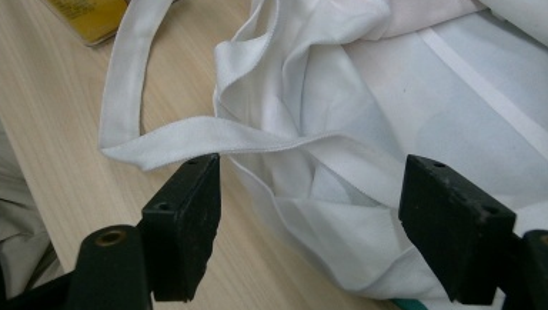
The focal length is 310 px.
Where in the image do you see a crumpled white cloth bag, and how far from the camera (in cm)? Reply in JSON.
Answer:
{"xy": [378, 123], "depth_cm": 17.3}

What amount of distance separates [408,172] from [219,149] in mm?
84

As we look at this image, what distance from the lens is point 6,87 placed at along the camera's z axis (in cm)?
23.4

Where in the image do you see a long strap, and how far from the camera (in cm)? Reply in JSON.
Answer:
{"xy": [132, 80], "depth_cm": 21.8}

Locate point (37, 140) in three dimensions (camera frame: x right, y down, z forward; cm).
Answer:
(-16.3, -1.0, 21.5)

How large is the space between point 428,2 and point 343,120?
0.109m

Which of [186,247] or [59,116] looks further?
[59,116]

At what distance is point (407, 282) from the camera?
0.427ft

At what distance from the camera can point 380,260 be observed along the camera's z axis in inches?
5.48

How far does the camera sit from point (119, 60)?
0.216 m

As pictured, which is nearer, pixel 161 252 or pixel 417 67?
pixel 161 252

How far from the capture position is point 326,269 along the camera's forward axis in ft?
0.425

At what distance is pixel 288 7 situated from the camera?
17.5 cm

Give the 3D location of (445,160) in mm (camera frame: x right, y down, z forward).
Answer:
(104, 3, 185)

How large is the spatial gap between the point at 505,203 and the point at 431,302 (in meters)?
0.057

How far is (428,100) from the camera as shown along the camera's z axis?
0.654 ft

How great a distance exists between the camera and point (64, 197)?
0.654 feet

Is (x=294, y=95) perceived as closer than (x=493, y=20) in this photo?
Yes
